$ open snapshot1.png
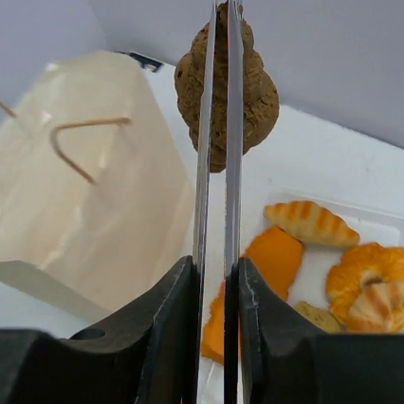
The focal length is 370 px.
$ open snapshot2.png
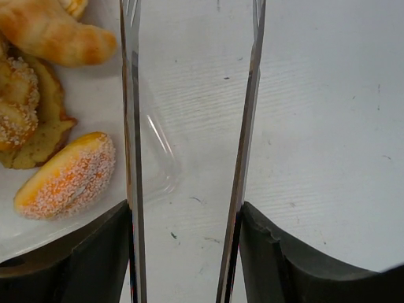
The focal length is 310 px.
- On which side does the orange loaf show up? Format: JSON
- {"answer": "left"}
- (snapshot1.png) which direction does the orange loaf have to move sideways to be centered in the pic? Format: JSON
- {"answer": "left"}
